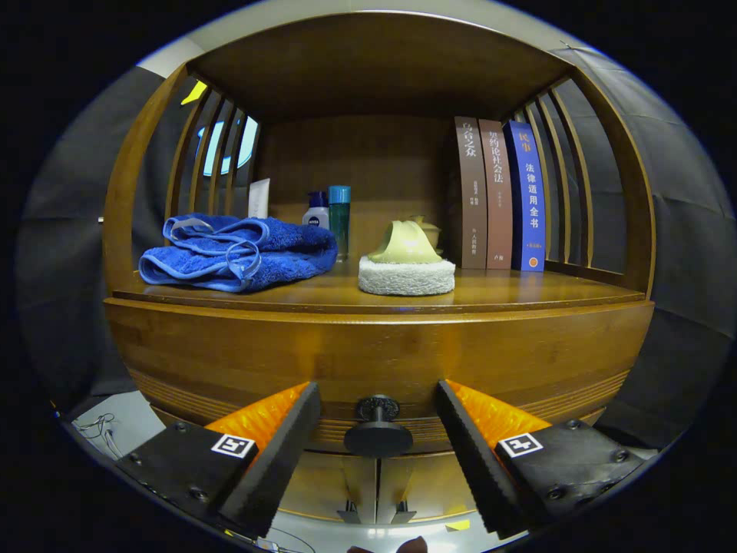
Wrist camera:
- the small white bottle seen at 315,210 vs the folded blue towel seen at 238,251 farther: the small white bottle
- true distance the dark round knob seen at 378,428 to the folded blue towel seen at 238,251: 181mm
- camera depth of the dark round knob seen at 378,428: 102mm
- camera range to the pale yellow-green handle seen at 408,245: 181mm
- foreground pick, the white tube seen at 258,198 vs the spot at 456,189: the spot at 456,189
